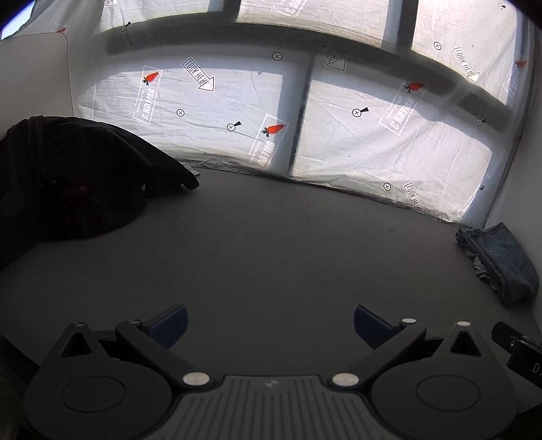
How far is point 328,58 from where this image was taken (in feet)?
1.938

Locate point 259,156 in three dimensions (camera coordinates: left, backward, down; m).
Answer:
(0.035, -0.834, -0.304)

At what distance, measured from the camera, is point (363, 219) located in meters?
0.728

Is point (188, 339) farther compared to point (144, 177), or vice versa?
point (144, 177)

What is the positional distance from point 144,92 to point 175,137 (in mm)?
221

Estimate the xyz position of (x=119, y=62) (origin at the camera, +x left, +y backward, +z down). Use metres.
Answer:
(0.550, -0.621, -0.668)

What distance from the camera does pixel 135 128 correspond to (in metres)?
0.801

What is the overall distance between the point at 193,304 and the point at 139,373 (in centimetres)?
37.0

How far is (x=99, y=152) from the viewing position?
50.1cm

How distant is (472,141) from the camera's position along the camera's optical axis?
2.094 feet

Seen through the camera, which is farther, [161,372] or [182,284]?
[182,284]

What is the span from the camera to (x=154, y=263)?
0.468 meters

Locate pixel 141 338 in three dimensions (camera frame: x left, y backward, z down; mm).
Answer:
(47, -80, 34)

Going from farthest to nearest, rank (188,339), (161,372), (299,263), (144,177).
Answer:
1. (144,177)
2. (299,263)
3. (188,339)
4. (161,372)

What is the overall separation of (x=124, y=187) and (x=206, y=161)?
0.353 metres

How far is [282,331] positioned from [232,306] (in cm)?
9.6

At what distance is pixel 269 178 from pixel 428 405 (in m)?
0.854

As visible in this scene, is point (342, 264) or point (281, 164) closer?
point (342, 264)

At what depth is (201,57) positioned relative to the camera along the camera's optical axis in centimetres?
62.6

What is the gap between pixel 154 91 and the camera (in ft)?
2.317

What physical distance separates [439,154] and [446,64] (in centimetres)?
33.3

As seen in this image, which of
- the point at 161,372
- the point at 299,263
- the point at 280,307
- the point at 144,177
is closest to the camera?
the point at 161,372

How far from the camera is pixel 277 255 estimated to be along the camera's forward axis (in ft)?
1.779
